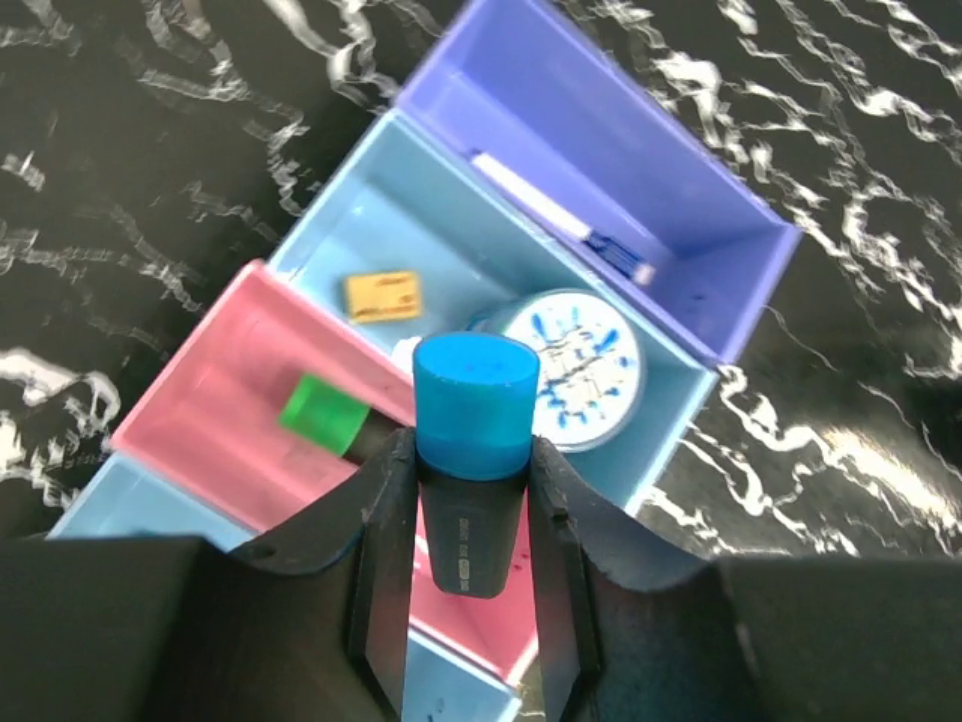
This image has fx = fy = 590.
Measured across, the blue cap comes to 0.024 m.
When the blue cap and the pink bin seen at <202, 427> are compared by camera distance, the farther is the pink bin.
